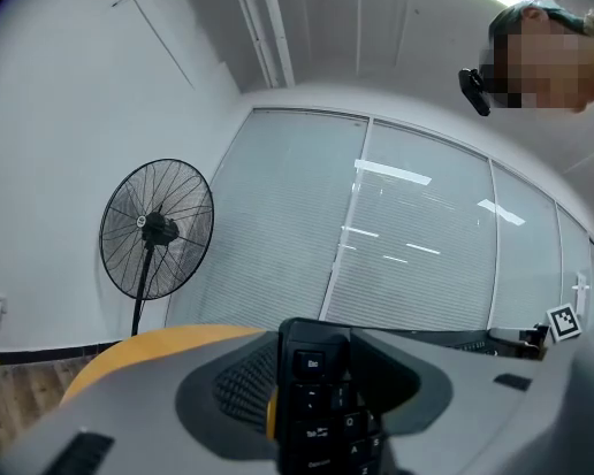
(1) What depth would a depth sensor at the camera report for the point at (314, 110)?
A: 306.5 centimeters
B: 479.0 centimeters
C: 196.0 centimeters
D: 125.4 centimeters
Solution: D
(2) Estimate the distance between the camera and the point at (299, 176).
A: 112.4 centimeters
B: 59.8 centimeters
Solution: A
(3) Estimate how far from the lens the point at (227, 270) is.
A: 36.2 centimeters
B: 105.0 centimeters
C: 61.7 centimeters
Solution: B
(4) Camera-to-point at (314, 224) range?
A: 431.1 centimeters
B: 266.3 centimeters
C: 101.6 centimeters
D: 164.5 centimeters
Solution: C
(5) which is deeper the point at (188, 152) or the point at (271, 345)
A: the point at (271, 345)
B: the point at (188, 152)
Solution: B
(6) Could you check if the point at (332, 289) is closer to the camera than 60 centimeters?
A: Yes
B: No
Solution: B
